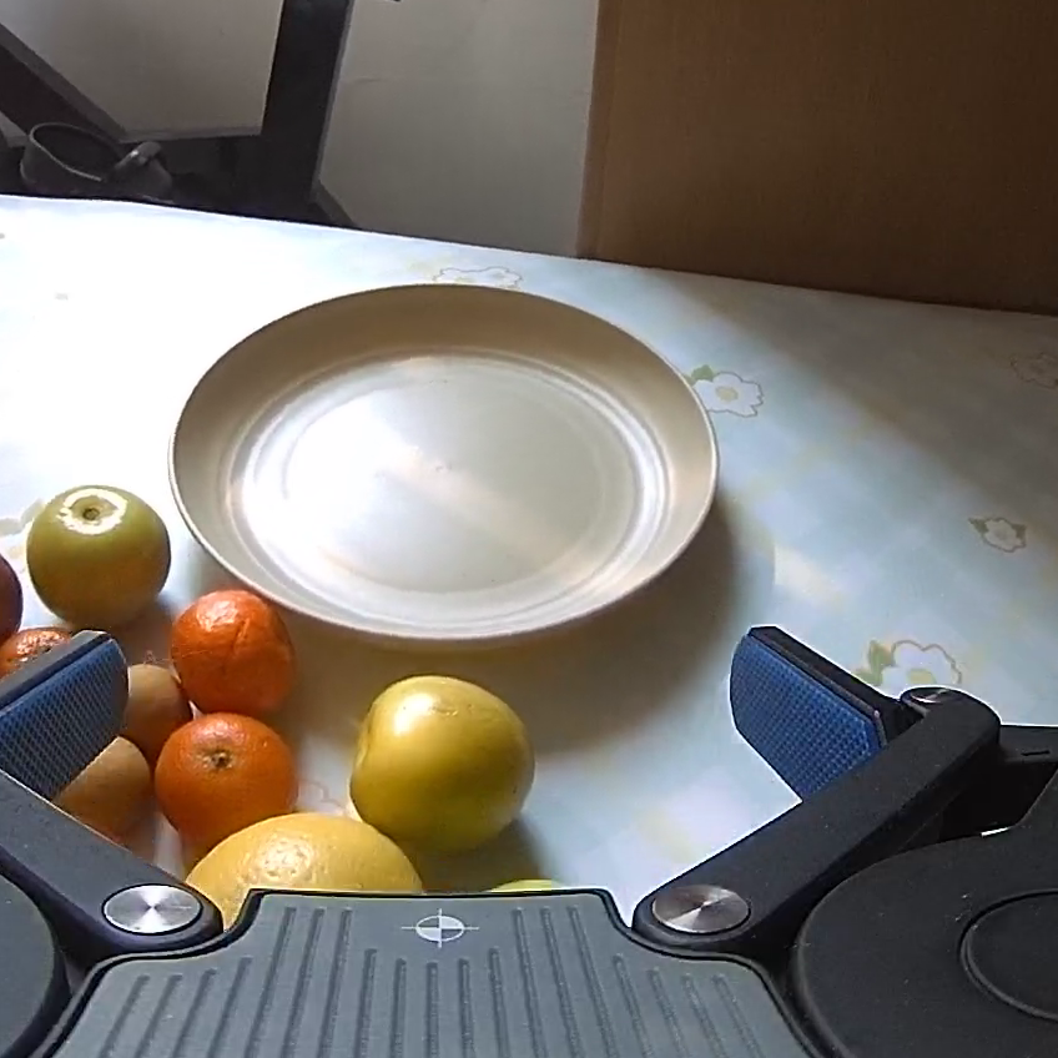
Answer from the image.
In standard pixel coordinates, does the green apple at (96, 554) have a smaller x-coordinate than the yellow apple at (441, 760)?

yes

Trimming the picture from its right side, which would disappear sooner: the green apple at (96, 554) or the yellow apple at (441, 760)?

the yellow apple

